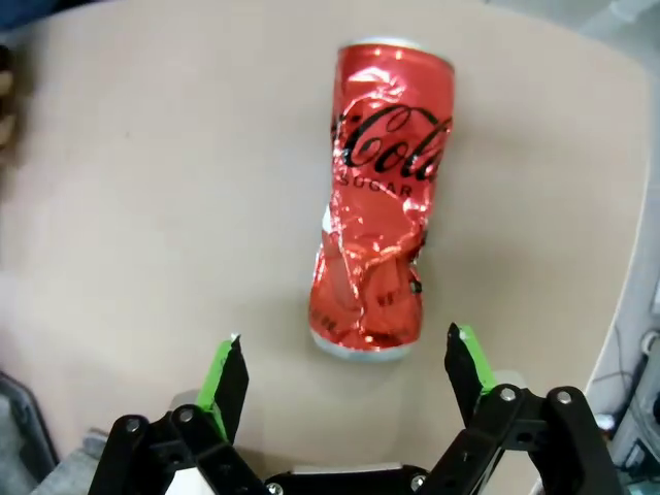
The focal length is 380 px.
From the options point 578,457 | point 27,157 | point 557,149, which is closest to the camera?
point 578,457

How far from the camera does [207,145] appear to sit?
0.607ft

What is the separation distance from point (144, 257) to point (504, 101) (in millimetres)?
215

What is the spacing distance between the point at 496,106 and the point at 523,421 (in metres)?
0.144

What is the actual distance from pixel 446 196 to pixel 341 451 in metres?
0.164

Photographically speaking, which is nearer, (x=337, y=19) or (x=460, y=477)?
(x=460, y=477)

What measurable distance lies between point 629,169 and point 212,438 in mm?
228

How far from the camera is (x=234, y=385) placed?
0.128 m

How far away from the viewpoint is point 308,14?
0.533 feet

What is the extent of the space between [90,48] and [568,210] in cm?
30.8

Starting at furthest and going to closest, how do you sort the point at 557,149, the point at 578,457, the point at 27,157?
1. the point at 27,157
2. the point at 557,149
3. the point at 578,457

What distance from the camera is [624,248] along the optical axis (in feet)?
0.525

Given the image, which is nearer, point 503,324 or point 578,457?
point 578,457

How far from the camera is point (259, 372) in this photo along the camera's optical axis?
0.699ft

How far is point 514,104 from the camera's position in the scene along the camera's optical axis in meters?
0.160

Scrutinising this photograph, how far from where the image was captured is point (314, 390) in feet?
0.686

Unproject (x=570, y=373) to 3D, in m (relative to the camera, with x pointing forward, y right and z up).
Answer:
(0.178, 0.144, -0.067)

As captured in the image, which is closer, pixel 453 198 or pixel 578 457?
pixel 578 457

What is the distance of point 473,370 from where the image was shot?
0.112 meters

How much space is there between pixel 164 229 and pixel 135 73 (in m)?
0.097

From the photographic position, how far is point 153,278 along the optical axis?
207 millimetres

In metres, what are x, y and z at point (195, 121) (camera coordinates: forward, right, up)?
(0.184, -0.068, 0.073)

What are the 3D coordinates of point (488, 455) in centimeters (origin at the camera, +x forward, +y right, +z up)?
(7.3, 3.8, -4.6)
